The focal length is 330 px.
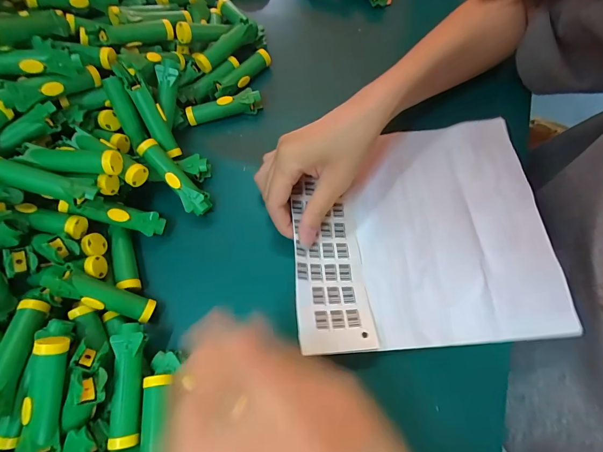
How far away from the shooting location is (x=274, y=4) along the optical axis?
0.434 metres

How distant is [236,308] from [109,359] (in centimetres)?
10.6

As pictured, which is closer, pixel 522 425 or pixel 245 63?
pixel 522 425

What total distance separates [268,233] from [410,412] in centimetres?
19.3

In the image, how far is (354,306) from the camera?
0.270m

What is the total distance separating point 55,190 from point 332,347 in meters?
0.245

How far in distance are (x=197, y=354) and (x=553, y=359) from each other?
30.5cm

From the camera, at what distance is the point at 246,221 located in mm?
326

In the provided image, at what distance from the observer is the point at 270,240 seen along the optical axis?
326mm

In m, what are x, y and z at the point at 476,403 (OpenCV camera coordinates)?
(0.136, 0.139, 0.256)

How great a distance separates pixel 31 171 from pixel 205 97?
0.181 meters

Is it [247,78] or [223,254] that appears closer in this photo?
[223,254]

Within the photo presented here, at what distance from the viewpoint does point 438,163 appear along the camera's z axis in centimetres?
32.9

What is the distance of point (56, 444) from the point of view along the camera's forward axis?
0.218m

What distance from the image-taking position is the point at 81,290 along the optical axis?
0.826ft

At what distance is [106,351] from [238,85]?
0.289 m

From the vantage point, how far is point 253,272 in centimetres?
31.7

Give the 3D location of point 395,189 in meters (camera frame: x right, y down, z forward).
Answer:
(0.092, -0.035, 0.321)

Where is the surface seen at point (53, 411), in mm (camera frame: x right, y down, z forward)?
(-165, 124, 219)

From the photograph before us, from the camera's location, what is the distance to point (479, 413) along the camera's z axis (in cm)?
25.3

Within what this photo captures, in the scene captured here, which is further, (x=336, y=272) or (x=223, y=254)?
(x=223, y=254)

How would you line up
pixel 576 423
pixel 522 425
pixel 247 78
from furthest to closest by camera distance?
pixel 247 78, pixel 522 425, pixel 576 423

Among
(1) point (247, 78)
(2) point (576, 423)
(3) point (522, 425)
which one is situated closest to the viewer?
(2) point (576, 423)
